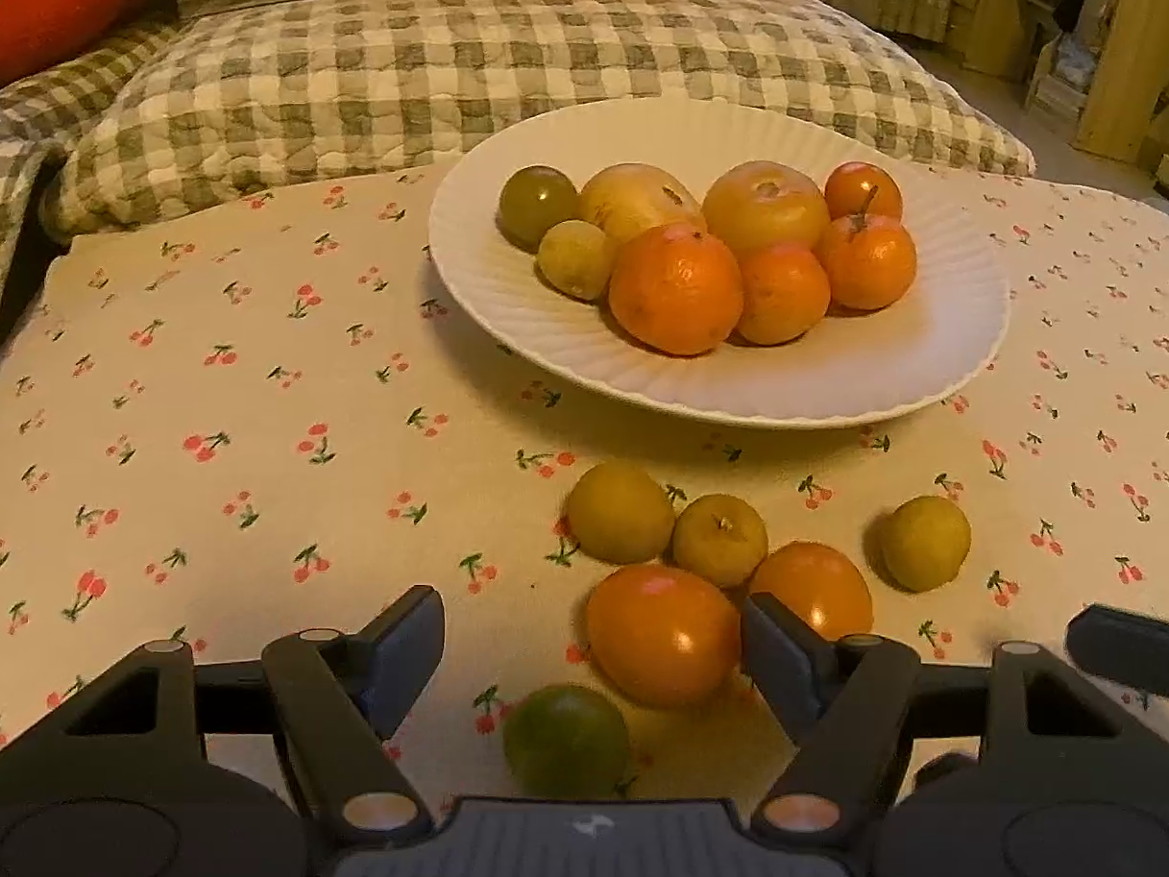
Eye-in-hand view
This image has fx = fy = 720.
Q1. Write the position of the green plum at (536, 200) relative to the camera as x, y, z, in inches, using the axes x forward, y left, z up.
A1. [9.2, 0.7, 3.2]

